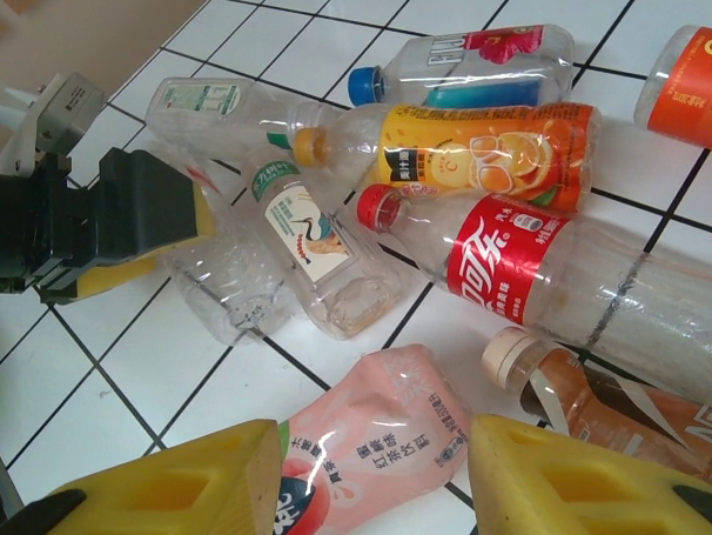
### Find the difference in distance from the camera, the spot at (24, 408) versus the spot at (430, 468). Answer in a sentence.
From the camera, the spot at (24, 408) is more distant than the spot at (430, 468) by 18 centimeters.

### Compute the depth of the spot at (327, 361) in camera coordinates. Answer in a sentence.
The spot at (327, 361) sits 30 centimeters from the camera.

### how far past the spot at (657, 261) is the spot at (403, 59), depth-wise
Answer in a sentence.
The spot at (403, 59) sits deeper in the scene than the spot at (657, 261), by 12 centimeters.

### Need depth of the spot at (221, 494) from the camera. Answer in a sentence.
Measured from the camera, the spot at (221, 494) is 6 centimeters away.

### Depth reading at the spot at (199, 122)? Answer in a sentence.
The spot at (199, 122) is at a depth of 38 centimeters.

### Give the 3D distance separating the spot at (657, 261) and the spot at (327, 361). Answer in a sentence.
The spot at (327, 361) lies at a distance from the spot at (657, 261) of about 20 centimeters.

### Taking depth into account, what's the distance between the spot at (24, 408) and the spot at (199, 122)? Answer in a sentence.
The distance of the spot at (24, 408) from the spot at (199, 122) is about 28 centimeters.

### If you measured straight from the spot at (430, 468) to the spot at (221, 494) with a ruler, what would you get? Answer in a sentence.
From the spot at (430, 468) to the spot at (221, 494) it is 16 centimeters.

